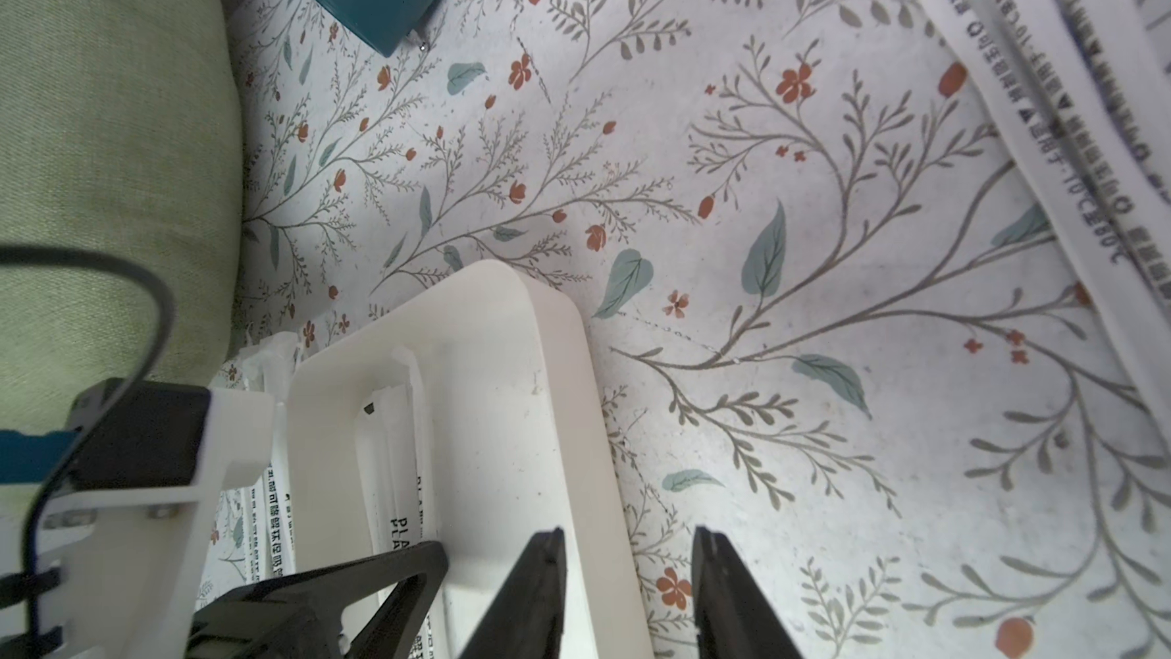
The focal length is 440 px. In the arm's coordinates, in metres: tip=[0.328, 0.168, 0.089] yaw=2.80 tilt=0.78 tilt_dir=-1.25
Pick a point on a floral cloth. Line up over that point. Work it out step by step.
Floral cloth: pixel (682, 117)
Where the gripper would land: (739, 482)
Gap right in the image ~ -0.020 m
Gap up in the image ~ 0.136 m
Image right, in the arm's axes = (cos(yaw), sin(yaw)) = (cos(2.80), sin(2.80)) = (-0.942, 0.335)
Image up, in the arm's axes = (-sin(yaw), cos(yaw)) = (-0.335, -0.942)
Move = gap right * image right + gap up * image up = -0.020 * (-0.942, 0.335) + 0.136 * (-0.335, -0.942) = (-0.027, -0.135) m
New position = tip + move = (0.328, 0.168) + (-0.027, -0.135) = (0.301, 0.033) m
Length of the move = sqrt((-0.027)**2 + (-0.135)**2) = 0.138 m
Lined up already (within 0.02 m)? 0.138 >= 0.02, so no
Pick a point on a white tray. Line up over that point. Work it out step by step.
White tray: pixel (494, 331)
Where the gripper would land: (739, 482)
Gap right in the image ~ -0.124 m
Gap up in the image ~ 0.056 m
Image right, in the arm's axes = (cos(yaw), sin(yaw)) = (cos(2.80), sin(2.80)) = (-0.942, 0.335)
Image up, in the arm's axes = (-sin(yaw), cos(yaw)) = (-0.335, -0.942)
Move = gap right * image right + gap up * image up = -0.124 * (-0.942, 0.335) + 0.056 * (-0.335, -0.942) = (0.098, -0.094) m
New position = tip + move = (0.328, 0.168) + (0.098, -0.094) = (0.426, 0.074) m
Length of the move = sqrt(0.098**2 + (-0.094)**2) = 0.136 m
Lined up already (within 0.02 m)? 0.136 >= 0.02, so no
